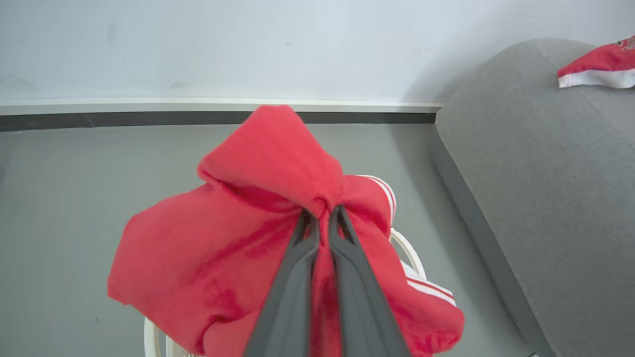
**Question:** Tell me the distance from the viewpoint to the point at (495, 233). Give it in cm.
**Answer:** Around 43.3 centimeters.

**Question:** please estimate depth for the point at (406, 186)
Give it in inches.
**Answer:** Around 23.1 inches.

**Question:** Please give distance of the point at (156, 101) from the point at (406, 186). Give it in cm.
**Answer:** Around 56.7 centimeters.

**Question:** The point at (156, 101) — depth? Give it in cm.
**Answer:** Around 45.9 centimeters.

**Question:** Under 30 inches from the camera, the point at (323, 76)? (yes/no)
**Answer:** Yes.

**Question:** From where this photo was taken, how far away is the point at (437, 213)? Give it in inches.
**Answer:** Around 22.4 inches.

